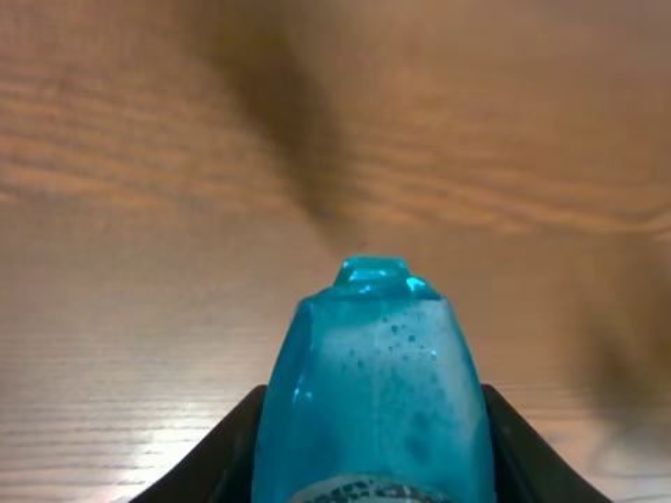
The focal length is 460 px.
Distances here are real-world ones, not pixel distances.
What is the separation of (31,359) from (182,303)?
9.0 cm

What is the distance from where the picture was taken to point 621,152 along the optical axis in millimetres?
402

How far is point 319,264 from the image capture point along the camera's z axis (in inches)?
12.84

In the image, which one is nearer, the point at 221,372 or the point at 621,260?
the point at 221,372

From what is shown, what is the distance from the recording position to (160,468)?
298 millimetres

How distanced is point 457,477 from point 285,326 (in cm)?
25.8

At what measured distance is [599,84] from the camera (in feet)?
1.29

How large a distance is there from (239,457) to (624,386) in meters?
0.45

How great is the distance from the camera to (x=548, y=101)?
0.38 meters

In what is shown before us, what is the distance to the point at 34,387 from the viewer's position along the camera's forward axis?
27.8 cm

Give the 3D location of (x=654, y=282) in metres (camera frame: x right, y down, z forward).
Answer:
(0.307, 0.030, 0.416)

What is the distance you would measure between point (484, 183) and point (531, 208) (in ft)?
0.17

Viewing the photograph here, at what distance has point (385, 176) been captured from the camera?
0.34m

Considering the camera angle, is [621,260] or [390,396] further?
[621,260]

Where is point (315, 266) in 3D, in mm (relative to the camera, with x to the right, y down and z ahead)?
(-14, 10, 325)

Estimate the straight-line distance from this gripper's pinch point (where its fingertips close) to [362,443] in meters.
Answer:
0.03

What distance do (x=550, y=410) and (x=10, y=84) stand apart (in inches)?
18.09

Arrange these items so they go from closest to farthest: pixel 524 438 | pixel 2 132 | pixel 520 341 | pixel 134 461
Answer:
pixel 524 438 → pixel 2 132 → pixel 134 461 → pixel 520 341

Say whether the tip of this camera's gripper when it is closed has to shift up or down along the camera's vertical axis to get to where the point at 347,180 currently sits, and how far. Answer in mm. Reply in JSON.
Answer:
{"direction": "up", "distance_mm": 85}

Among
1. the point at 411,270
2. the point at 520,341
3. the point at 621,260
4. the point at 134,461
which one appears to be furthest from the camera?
the point at 621,260

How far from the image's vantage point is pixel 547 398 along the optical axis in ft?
1.26

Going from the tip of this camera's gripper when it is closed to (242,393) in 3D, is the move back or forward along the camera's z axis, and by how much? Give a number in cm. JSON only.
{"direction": "forward", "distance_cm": 21.7}

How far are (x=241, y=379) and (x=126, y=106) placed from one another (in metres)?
0.19

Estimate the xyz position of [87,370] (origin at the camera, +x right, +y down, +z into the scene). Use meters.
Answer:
(-0.152, 0.074, 0.286)

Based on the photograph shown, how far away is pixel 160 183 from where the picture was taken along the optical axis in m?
0.30

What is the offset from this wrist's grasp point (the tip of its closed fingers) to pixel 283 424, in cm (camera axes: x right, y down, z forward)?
(-1.3, -0.5, -1.9)

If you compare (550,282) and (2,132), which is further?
(550,282)
